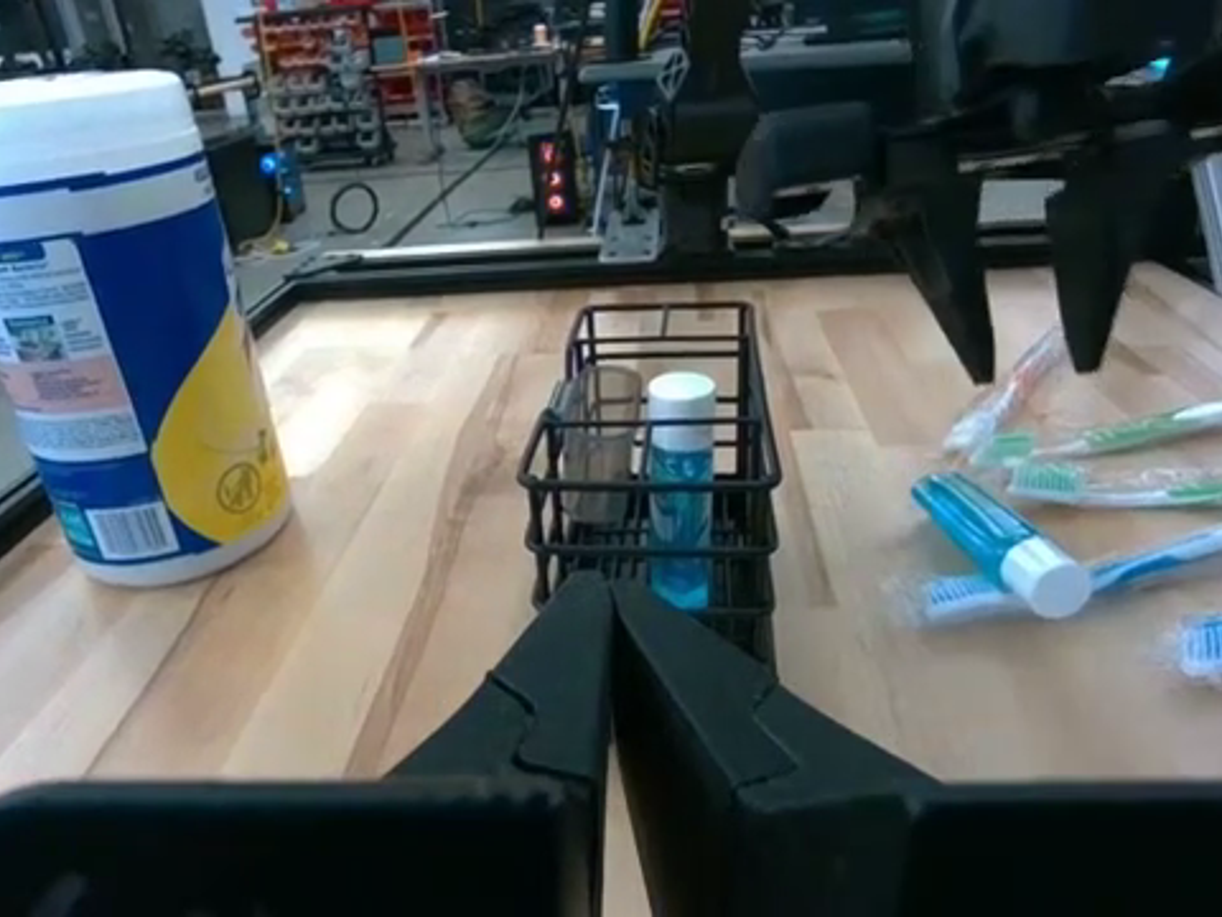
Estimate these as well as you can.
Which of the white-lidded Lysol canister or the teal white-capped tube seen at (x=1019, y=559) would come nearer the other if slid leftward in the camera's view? the teal white-capped tube
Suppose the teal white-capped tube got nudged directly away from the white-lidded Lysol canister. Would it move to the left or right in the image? right
